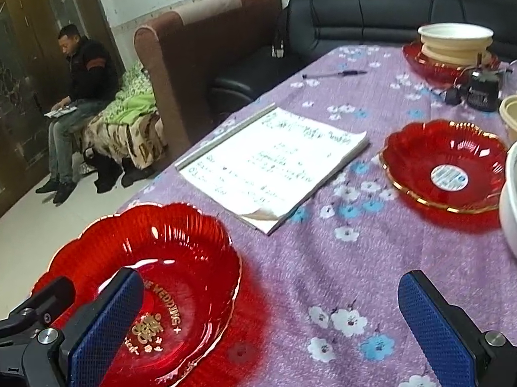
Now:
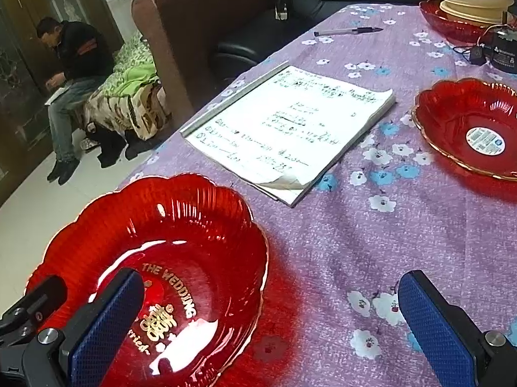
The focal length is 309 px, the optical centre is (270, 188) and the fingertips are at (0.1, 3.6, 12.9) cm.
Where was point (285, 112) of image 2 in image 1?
[269, 152]
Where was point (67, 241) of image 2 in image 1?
[71, 255]
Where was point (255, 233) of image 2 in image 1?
[232, 255]
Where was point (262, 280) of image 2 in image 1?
[234, 290]
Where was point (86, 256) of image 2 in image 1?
[87, 269]
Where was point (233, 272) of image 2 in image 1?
[213, 288]
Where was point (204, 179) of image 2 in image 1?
[193, 208]
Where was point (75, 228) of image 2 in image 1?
[78, 244]
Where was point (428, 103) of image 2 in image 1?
[397, 144]
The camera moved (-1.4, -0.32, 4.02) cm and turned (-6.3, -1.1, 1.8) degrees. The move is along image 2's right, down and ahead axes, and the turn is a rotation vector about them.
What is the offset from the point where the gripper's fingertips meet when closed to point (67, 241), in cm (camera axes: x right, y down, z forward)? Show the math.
In image 1: (71, 255)
Lens distortion: too large to triangulate
Estimated depth ≈ 22.9 cm
Right of the camera ≈ -18.1 cm
Down from the camera ≈ 4.7 cm
Offset = (right, down, depth) - fingertips = (-18.1, 4.7, 22.9) - (0.1, 3.6, 12.9) = (-18.2, 1.1, 10.0) cm
Would the fingertips close on that exact spot? no
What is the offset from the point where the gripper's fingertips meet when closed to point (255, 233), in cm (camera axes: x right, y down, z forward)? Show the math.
In image 1: (232, 255)
Lens distortion: too large to triangulate
Estimated depth ≈ 19.1 cm
Right of the camera = (x - centre x) · depth / focal length = (255 - 270) · 19.1 / 309 = -0.9 cm
Down from the camera = (y - centre y) · depth / focal length = (233 - 188) · 19.1 / 309 = 2.8 cm
Offset = (right, down, depth) - fingertips = (-0.9, 2.8, 19.1) - (0.1, 3.6, 12.9) = (-1.0, -0.8, 6.2) cm
Would the fingertips close on that exact spot? no
